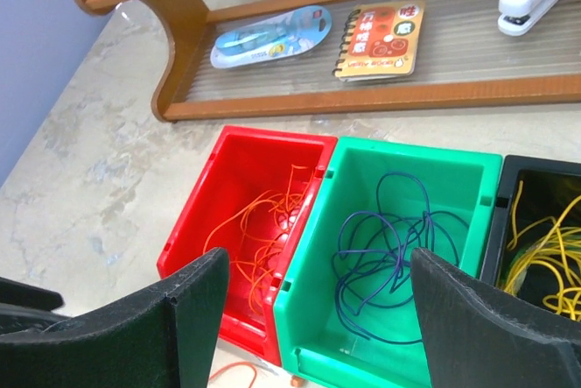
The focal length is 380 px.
(1) depth of the stapler located at 525,19
Solution: 0.339 meters
(2) The notebook located at 379,44: still ahead of the fingertips after they advance 0.2 meters in the direction they face? (yes/no)
Solution: yes
(3) In this picture, the notebook located at 379,44 is left of the gripper or right?
Solution: right
